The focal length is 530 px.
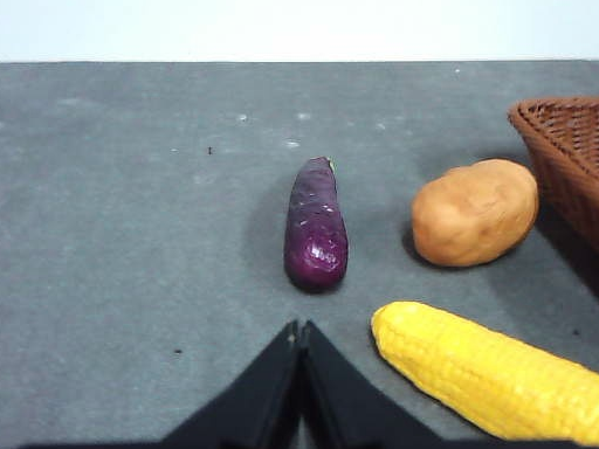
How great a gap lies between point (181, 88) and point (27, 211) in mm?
285

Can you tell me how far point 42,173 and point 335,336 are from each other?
0.294 meters

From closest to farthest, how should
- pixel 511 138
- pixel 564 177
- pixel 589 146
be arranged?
pixel 564 177, pixel 589 146, pixel 511 138

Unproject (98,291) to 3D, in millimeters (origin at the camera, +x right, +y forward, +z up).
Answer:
(-120, 319, -40)

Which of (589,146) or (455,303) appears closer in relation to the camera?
(455,303)

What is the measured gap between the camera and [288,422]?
107 millimetres

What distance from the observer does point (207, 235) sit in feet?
1.226

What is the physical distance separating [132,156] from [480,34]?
50.7 cm

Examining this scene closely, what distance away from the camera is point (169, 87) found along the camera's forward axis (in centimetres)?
63.1

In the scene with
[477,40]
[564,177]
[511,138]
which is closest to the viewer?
[564,177]

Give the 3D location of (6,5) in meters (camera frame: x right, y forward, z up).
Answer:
(-0.360, 0.659, 0.270)

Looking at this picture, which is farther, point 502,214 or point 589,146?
point 589,146

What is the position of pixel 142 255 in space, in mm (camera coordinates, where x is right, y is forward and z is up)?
(-104, 351, -21)

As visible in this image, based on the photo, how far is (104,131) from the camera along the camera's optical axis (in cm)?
51.7

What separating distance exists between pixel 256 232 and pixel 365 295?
97mm

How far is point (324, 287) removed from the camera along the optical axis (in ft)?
1.031

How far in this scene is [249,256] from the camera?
354mm

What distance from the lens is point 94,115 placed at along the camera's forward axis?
1.807 ft

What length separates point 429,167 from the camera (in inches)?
18.60

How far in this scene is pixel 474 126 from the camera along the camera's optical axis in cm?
55.2

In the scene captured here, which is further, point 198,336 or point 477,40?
point 477,40

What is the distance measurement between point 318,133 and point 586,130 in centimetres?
23.4

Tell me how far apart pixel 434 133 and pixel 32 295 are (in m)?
0.390
